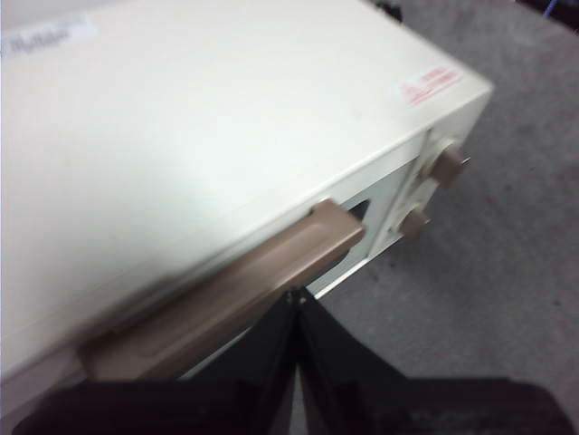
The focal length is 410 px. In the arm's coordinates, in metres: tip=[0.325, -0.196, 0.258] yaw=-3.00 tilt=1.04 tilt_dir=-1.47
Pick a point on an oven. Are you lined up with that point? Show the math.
Oven: at (209, 136)
Where the gripper would land if it went straight down: (291, 364)
Offset right in the picture ≈ -0.046 m
Offset up in the picture ≈ 0.119 m
Picture right, in the arm's axes = (cos(yaw), sin(yaw)) = (cos(-3.00), sin(-3.00)) = (-0.990, -0.141)
Picture up, in the arm's axes = (-sin(yaw), cos(yaw)) = (0.141, -0.990)
Move = offset right × picture right + offset up × picture up = -0.046 × (-0.990, -0.141) + 0.119 × (0.141, -0.990) = (0.062, -0.111) m
Target = tip + move = (0.325, -0.196) + (0.062, -0.111) = (0.387, -0.307) m
Length of the move = √(0.062² + (-0.111)²) = 0.127 m
Lined up (within 0.02 m)? 0.127 ≥ 0.02, so no
